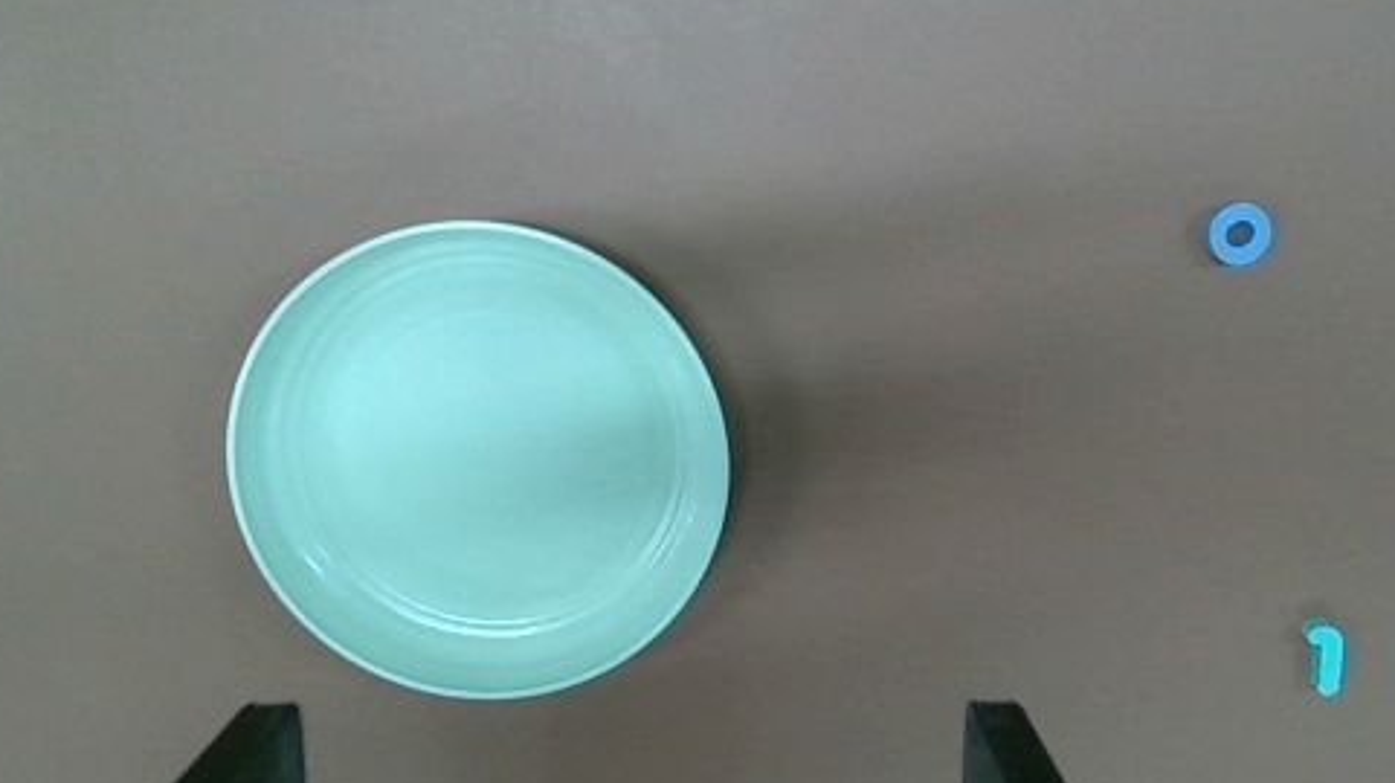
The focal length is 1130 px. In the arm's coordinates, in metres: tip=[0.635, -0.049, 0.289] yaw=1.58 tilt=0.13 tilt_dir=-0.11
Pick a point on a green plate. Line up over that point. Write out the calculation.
Green plate: at (482, 456)
Spot straight below the gripper: (693, 294)
Error right in the picture ≈ -0.089 m
Error up in the picture ≈ -0.065 m
Picture right, in the arm's axes = (cos(yaw), sin(yaw)) = (cos(1.58), sin(1.58)) = (-0.009, 1.000)
Picture up, in the arm's axes = (-sin(yaw), cos(yaw)) = (-1.000, -0.009)
Move = error right × picture right + error up × picture up = -0.089 × (-0.009, 1.000) + (-0.065) × (-1.000, -0.009) = (0.066, -0.088) m
Goal = tip + move = (0.635, -0.049) + (0.066, -0.088) = (0.701, -0.137) m
Distance to move = √(0.066² + (-0.088)²) = 0.110 m
Lined up before moving (within 0.02 m)? 0.110 ≥ 0.02, so no
